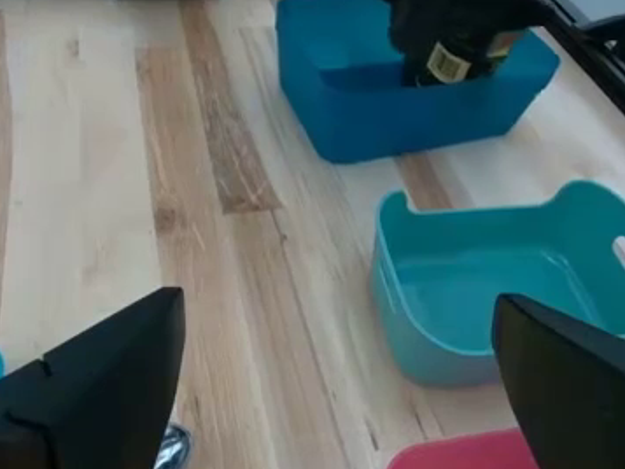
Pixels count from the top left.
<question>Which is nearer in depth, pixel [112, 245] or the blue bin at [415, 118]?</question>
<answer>Pixel [112, 245] is the nearer one.</answer>
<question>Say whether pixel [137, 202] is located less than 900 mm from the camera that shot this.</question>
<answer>Yes.</answer>
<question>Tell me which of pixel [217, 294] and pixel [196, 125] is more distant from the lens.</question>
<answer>Pixel [196, 125], by depth.</answer>
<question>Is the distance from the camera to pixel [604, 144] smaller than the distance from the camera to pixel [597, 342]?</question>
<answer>No.</answer>
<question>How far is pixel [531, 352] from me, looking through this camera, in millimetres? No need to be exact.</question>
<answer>Looks like 95 mm.</answer>
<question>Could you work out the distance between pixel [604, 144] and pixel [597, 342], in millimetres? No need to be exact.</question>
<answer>That's roughly 435 mm.</answer>
